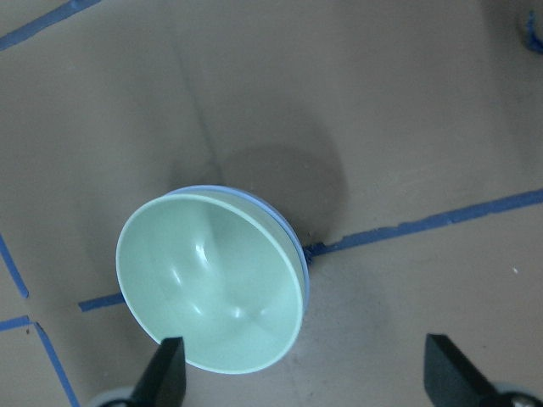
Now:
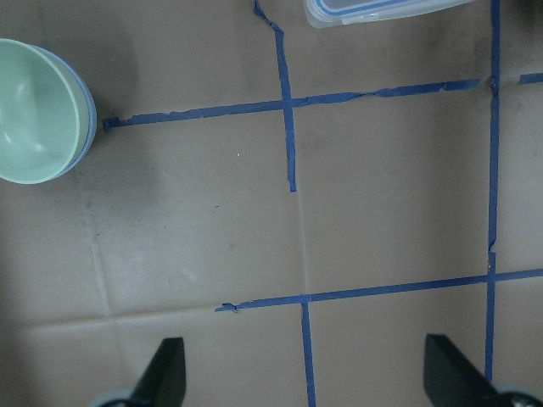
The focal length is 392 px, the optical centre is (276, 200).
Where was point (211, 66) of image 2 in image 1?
[459, 146]
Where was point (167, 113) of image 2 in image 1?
[394, 225]
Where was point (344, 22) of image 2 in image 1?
out of view
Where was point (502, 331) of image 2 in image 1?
out of view
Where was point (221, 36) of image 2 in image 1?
[471, 98]
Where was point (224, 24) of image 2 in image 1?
[475, 77]
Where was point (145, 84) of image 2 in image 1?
[357, 190]
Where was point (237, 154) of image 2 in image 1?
[514, 271]
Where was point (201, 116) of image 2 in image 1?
[448, 223]
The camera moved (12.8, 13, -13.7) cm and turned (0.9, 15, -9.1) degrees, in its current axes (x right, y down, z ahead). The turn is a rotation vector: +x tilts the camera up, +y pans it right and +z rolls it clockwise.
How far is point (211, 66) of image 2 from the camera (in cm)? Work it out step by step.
Match in image 1: (459, 146)
Lens distortion: small
Without the rotation = (459, 146) rotated by (-0.9, -15, 9.1) degrees = (351, 176)
Disparity in x = 351 − 211 = 140 px
Pixels from centre = 351 − 276 = 75 px
Depth = (focal length × move right − pixels from centre × move ahead) ÷ disparity = (392 × 12.8 − 75 × (-13.7)) ÷ 140 = (5017.6 − (-1027.5)) ÷ 140 = 6045.1 ÷ 140 = 43.2 cm
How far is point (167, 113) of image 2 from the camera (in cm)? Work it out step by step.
Match in image 1: (394, 225)
Lens distortion: small
Without the rotation = (394, 225) rotated by (-0.9, -15, 9.1) degrees = (283, 240)
Disparity in y = 240 − 113 = 127 px
Pixels from centre = 240 − 200 = 40 px
Depth = (focal length × move down − pixels from centre × move ahead) ÷ disparity = (392 × 13 − 40 × (-13.7)) ÷ 127 = (5096 − (-548)) ÷ 127 = 5644 ÷ 127 = 44.4 cm
